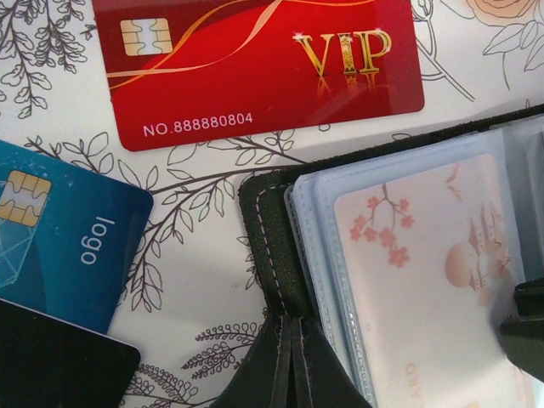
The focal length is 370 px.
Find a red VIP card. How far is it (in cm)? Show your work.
Location: (227, 68)
Edge pixels: (108, 76), (413, 33)
Apparent size = sqrt((413 - 108)^2 + (76 - 33)^2) = 308 px
Physical size ≈ 8.5 cm
Depth = focal length * physical size / apparent size = 370 * 8.5 / 308 = 10.2 cm
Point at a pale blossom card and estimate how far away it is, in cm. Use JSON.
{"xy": [433, 274], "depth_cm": 9.9}
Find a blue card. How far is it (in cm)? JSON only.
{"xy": [35, 224], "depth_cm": 8.2}
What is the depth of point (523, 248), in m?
0.113
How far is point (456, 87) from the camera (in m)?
0.113
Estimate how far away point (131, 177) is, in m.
0.088
